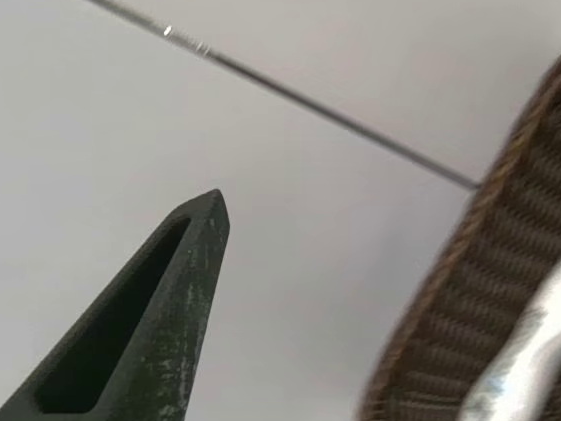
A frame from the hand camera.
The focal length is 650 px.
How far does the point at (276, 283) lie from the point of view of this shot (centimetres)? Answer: Close to 37.1 centimetres.
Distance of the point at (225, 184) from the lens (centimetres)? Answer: Depth: 33.6 centimetres.
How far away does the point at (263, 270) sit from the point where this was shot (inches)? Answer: The depth is 14.4 inches.
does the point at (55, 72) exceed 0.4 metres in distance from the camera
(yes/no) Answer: no
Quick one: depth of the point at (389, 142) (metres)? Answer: About 0.359 metres.
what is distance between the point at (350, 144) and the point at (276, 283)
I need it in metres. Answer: Straight line: 0.089 metres.
